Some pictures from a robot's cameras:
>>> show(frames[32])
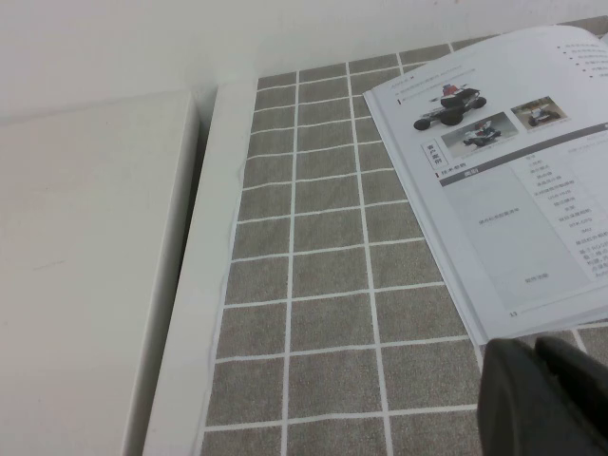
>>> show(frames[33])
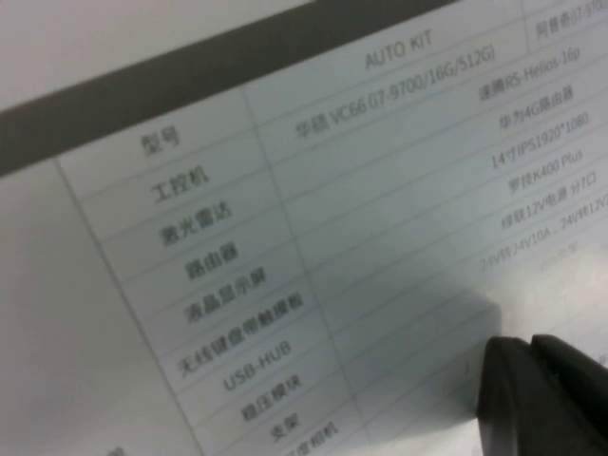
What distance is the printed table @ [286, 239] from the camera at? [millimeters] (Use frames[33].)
96 millimeters
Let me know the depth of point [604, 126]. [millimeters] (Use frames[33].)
119 millimeters
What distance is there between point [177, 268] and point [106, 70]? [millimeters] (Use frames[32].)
271 millimeters
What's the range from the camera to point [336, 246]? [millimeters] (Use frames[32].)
374 millimeters
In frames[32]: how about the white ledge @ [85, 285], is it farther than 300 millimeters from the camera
yes
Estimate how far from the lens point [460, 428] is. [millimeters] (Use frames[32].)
269 millimeters
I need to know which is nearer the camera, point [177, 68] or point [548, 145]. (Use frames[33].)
point [177, 68]
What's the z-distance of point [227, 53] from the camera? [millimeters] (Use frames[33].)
89 millimeters
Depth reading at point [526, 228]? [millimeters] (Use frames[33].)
115 millimeters
